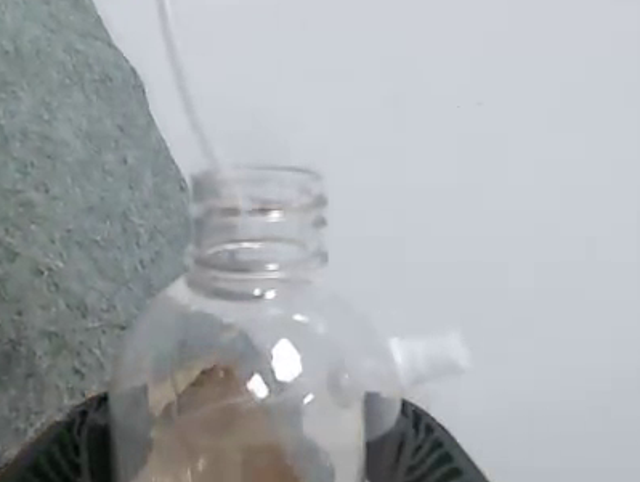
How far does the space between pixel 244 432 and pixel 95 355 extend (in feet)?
0.717

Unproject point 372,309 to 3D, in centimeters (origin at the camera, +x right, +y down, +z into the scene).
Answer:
(3.4, 4.4, 46.7)

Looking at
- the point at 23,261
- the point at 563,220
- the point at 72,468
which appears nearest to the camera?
the point at 72,468

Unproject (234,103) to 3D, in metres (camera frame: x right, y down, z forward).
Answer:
(-0.057, -0.092, 0.486)

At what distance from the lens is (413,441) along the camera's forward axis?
0.120 metres

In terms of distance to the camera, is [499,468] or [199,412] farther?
[499,468]

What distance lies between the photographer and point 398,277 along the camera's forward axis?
46.2cm

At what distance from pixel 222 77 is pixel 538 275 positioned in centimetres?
23.9

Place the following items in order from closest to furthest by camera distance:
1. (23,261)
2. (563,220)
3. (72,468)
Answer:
(72,468)
(23,261)
(563,220)

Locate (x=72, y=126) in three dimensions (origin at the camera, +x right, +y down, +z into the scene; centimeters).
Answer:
(-13.8, -6.4, 39.7)

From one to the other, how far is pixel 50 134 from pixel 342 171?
18.3 cm

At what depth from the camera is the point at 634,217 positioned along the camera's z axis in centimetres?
42.4

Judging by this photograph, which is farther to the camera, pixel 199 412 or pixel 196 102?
pixel 196 102

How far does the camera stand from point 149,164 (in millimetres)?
455

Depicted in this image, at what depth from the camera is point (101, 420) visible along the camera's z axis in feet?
0.401

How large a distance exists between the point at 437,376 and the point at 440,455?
0.161m

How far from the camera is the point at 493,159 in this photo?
44.3 cm

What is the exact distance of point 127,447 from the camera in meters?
0.119

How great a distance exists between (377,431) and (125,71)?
42.2 centimetres

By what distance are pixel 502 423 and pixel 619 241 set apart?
0.417 feet

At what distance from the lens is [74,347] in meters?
0.305

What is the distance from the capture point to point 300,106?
47.4 cm

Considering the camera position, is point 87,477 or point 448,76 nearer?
point 87,477
